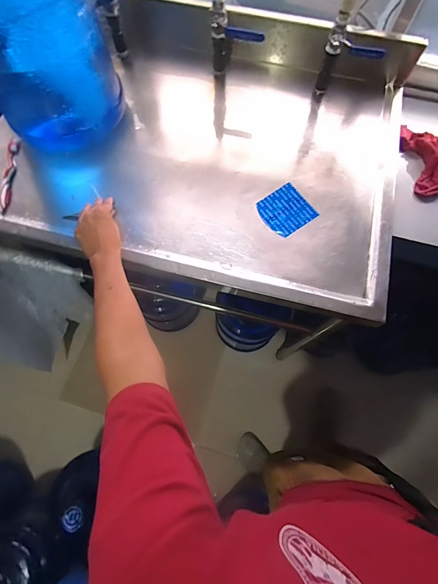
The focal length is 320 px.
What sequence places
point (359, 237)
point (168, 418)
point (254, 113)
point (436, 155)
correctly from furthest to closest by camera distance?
1. point (254, 113)
2. point (436, 155)
3. point (359, 237)
4. point (168, 418)

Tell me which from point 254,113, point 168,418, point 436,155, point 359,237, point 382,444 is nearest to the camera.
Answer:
point 168,418

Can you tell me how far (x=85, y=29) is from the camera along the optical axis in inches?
20.96

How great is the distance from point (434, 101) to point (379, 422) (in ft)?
3.90

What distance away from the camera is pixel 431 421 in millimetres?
1320

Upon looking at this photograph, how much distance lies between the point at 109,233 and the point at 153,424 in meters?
0.37

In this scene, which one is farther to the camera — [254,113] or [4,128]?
[254,113]

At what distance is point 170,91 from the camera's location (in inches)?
36.27

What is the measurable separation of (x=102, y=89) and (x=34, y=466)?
1.31 meters

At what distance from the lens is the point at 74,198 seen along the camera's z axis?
26.06 inches

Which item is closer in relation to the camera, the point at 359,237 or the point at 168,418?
the point at 168,418

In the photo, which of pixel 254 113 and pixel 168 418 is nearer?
pixel 168 418

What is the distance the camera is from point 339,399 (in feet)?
4.55

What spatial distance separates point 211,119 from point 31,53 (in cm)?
47.9

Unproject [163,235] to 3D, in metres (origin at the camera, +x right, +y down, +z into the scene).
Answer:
(-0.110, -0.113, 0.628)

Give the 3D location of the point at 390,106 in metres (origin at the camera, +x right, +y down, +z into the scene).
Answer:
(0.400, -0.433, 0.720)

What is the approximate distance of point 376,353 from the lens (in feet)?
4.20

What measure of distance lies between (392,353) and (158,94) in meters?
1.24

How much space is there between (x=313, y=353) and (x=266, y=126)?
90.4 cm

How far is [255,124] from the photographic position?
924 millimetres

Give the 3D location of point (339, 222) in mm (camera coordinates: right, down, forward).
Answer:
(242, -141, 635)

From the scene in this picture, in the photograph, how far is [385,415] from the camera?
1.36 meters

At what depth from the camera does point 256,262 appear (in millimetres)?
611
